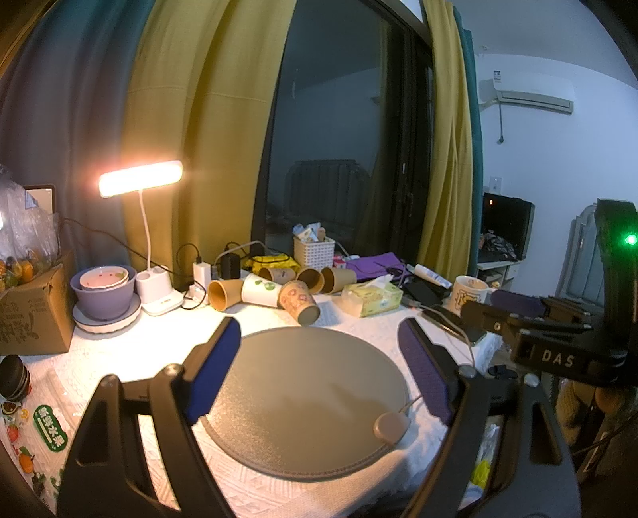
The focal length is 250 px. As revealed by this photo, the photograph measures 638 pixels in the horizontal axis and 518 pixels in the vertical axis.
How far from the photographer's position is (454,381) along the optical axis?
7.0cm

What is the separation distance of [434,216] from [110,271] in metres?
1.301

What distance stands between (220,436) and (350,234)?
102.2cm

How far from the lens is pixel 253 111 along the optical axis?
503mm

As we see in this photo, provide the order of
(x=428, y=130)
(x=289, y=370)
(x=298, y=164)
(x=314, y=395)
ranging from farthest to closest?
(x=428, y=130)
(x=298, y=164)
(x=289, y=370)
(x=314, y=395)

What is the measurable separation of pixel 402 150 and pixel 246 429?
129.6 cm

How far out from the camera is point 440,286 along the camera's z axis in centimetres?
62.9

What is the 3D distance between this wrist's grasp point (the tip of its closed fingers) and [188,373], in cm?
7.4

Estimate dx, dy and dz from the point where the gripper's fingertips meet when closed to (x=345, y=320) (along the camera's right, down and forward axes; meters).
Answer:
(0.063, 0.102, 0.390)

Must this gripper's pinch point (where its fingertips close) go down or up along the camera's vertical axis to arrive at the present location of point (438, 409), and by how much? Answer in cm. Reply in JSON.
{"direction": "down", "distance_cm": 2.3}

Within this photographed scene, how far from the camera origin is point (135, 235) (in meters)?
0.431

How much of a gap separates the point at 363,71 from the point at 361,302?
1.047 meters

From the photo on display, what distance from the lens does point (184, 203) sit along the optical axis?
0.514 m

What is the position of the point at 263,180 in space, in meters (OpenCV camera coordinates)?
(-0.157, -0.229, 0.685)

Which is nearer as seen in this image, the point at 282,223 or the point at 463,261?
the point at 282,223

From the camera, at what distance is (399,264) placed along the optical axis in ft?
2.537

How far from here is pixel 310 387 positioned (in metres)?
0.318

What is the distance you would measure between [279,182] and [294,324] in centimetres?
47.8

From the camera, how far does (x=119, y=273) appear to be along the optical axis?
40.0 cm

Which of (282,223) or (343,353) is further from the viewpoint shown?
(282,223)

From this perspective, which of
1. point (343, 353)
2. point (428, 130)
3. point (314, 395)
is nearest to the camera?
point (314, 395)

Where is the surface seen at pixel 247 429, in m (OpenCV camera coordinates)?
(-0.084, 0.207, 0.232)

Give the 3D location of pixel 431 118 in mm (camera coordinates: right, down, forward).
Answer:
(621, -752, 1062)

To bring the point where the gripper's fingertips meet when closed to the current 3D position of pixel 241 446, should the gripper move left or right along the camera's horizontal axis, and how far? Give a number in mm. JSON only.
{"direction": "left", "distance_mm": 85}

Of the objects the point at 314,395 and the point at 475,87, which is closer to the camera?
the point at 314,395

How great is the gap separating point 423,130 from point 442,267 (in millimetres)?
748

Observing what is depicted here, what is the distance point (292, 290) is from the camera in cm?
50.8
